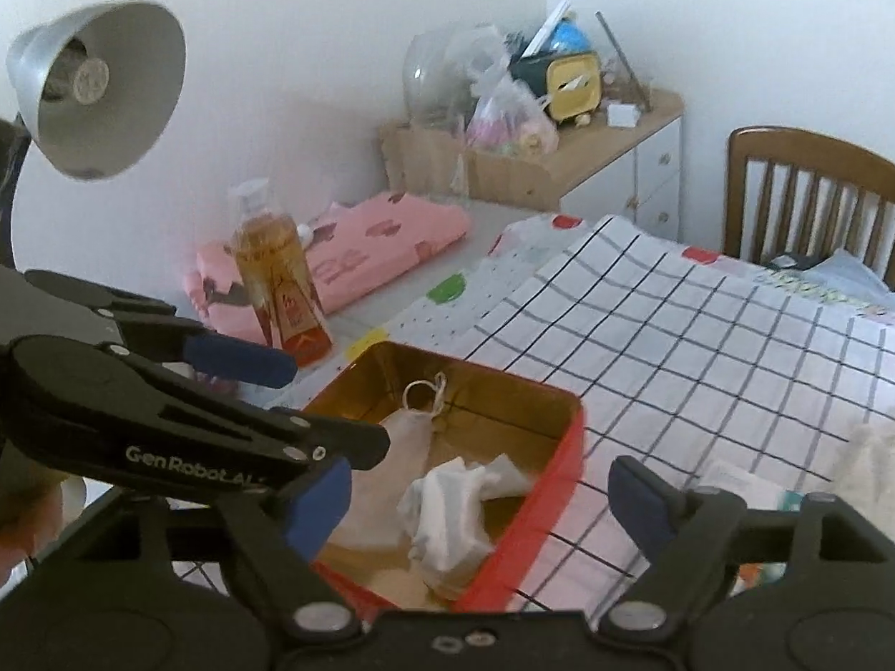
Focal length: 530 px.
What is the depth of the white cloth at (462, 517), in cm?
32.7
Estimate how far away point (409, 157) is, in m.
0.835
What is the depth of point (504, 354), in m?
0.495
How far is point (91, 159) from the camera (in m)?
0.306
